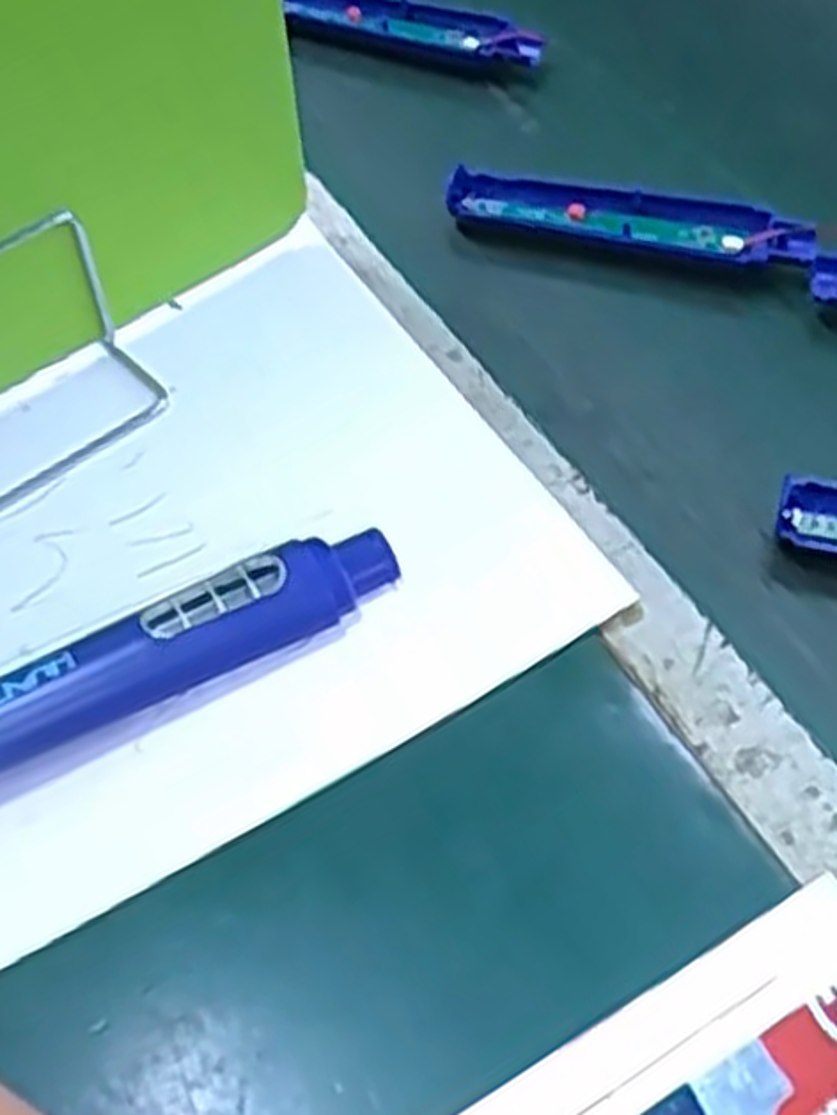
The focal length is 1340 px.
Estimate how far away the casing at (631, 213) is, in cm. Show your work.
Edges: (447, 192), (818, 251)
Real size ≈ 18.0 cm
Apparent size = √((818 − 447)² + (251 − 192)²) = 376 px
Depth = focal length × real size / apparent size = 1340 × 18.0 / 376 = 64.1 cm
